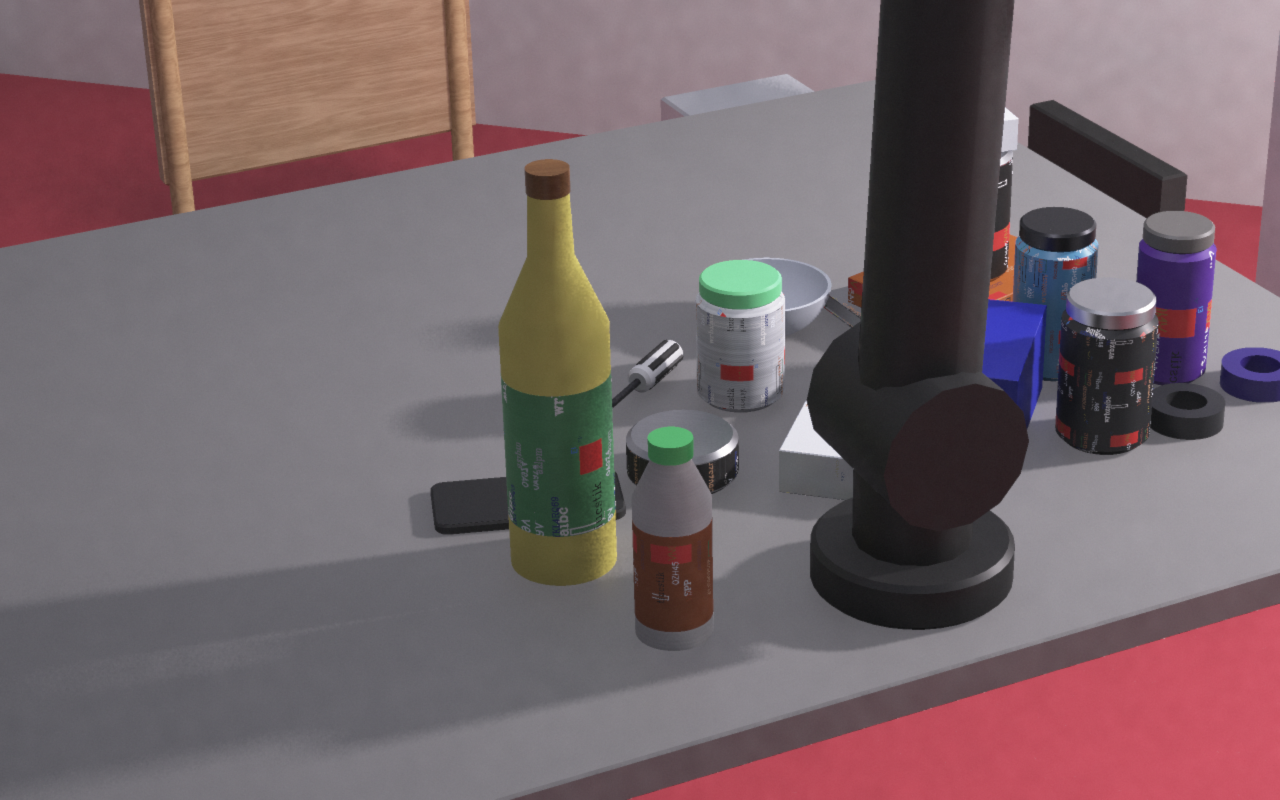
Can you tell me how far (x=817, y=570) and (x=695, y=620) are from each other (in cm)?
10.5

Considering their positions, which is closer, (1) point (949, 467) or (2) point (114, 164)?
(1) point (949, 467)

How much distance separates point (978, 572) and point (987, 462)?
0.269 feet

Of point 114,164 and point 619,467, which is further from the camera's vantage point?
point 114,164

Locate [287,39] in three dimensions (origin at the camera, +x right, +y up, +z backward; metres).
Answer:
(-0.439, 0.449, -3.146)

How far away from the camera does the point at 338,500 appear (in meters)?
1.89

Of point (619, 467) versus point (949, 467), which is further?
point (619, 467)

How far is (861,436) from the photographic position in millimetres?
1679

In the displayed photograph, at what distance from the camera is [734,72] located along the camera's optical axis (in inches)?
181.57

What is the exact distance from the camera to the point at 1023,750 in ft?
9.76

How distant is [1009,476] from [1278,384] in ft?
1.31

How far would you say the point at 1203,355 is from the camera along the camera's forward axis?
6.632ft

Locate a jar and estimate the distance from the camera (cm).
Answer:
(1106, 366), 188.8 cm

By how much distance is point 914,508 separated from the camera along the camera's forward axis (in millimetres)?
1674

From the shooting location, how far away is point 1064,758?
295.9cm

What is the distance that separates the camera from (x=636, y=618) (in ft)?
5.61

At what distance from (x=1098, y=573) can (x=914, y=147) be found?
36.8cm

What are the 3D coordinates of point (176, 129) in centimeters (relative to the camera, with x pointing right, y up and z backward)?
(-57.2, 33.4, -311.6)
